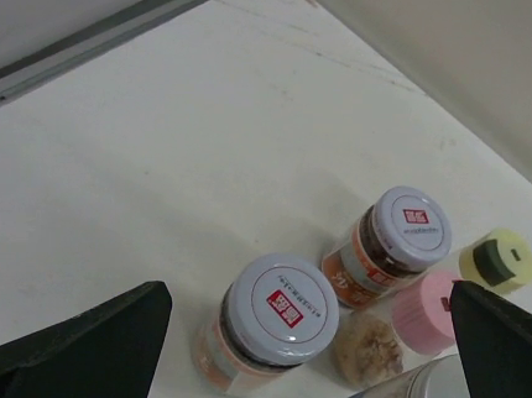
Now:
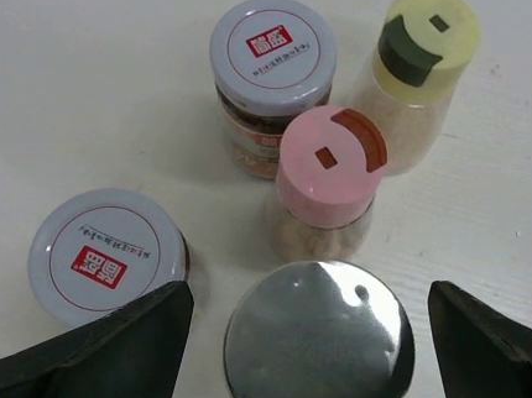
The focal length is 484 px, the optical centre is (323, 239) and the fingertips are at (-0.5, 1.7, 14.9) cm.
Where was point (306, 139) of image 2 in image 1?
[437, 286]
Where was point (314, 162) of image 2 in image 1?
[439, 304]
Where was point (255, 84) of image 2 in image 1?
[403, 238]
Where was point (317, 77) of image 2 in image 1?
[438, 252]
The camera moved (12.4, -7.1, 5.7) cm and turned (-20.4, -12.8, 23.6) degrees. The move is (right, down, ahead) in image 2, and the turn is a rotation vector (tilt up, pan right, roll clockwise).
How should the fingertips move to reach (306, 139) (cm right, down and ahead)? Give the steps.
In image 1: (437, 286)
Lens distortion: small
Without the rotation = (437, 286) rotated by (20.4, 12.8, -23.6) degrees = (539, 29)
Disparity in x = 539 - 306 = 233 px
Pixels from centre = 539 - 323 = 216 px
Depth = (focal length * move right - pixels from centre * move ahead) / disparity = (484 * 12.4 - 216 * 5.7) / 233 = (6001.6 - 1231.2) / 233 = 4770.4 / 233 = 20.5 cm
Right of the camera = (x - centre x) * depth / focal length = (306 - 323) * 20.5 / 484 = -0.7 cm
Down from the camera = (y - centre y) * depth / focal length = (139 - 239) * 20.5 / 484 = -4.2 cm
Offset = (right, down, depth) - fingertips = (-0.7, -4.2, 20.5) - (-0.5, 1.7, 14.9) = (-0.2, -5.9, 5.6) cm
Is that point where the fingertips would close? no
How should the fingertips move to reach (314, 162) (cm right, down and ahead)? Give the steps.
In image 1: (439, 304)
Lens distortion: small
Without the rotation = (439, 304) rotated by (20.4, 12.8, -23.6) degrees = (548, 48)
Disparity in x = 548 - 314 = 234 px
Pixels from centre = 548 - 323 = 225 px
Depth = (focal length * move right - pixels from centre * move ahead) / disparity = (484 * 12.4 - 225 * 5.7) / 234 = (6001.6 - 1282.5) / 234 = 4719.1 / 234 = 20.2 cm
Right of the camera = (x - centre x) * depth / focal length = (314 - 323) * 20.2 / 484 = -0.4 cm
Down from the camera = (y - centre y) * depth / focal length = (162 - 239) * 20.2 / 484 = -3.2 cm
Offset = (right, down, depth) - fingertips = (-0.4, -3.2, 20.2) - (-0.5, 1.7, 14.9) = (0.1, -4.9, 5.3) cm
Is that point where the fingertips would close? no
